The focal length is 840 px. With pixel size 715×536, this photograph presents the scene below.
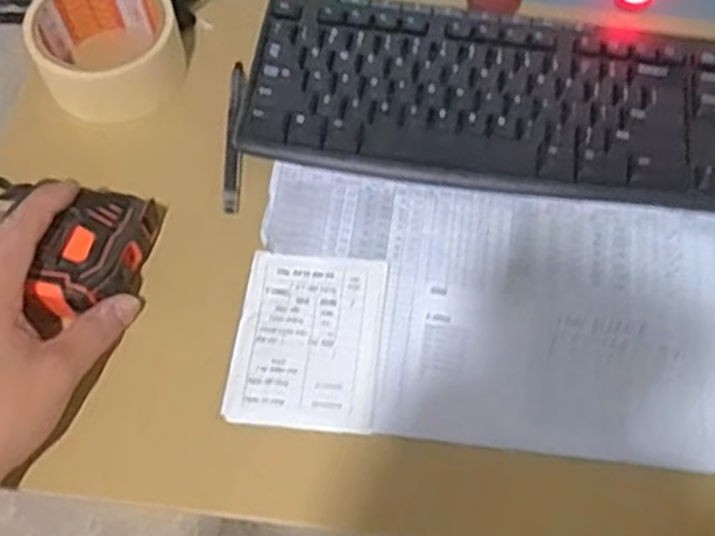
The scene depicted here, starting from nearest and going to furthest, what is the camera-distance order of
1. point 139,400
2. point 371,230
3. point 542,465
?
point 542,465 → point 371,230 → point 139,400

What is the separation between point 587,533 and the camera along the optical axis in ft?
1.484

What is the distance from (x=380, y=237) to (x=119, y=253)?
0.514 ft

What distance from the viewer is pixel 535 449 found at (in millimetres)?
466

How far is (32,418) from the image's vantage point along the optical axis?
1.426ft

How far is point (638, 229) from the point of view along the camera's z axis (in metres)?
0.523

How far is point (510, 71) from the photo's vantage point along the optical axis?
21.92 inches

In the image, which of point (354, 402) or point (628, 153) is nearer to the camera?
point (354, 402)

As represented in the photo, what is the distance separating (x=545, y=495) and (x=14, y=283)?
31.0 centimetres

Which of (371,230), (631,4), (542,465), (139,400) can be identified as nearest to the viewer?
(542,465)

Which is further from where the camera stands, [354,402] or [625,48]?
[625,48]

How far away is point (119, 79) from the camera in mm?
542

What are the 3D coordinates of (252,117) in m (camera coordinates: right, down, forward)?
(-0.066, -0.096, 0.541)

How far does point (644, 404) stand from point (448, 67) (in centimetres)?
25.2

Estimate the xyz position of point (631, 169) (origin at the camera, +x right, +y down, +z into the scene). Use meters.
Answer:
(0.173, -0.062, 0.523)

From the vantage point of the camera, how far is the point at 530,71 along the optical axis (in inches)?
21.93

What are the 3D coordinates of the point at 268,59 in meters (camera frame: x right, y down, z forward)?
(-0.058, -0.138, 0.561)

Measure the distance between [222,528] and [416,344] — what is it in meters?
1.095

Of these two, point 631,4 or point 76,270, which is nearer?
point 76,270

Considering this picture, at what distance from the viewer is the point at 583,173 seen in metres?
0.525

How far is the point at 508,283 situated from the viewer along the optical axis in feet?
1.675

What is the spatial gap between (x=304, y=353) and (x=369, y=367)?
0.039 m

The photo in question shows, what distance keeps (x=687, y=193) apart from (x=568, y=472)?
0.193 m
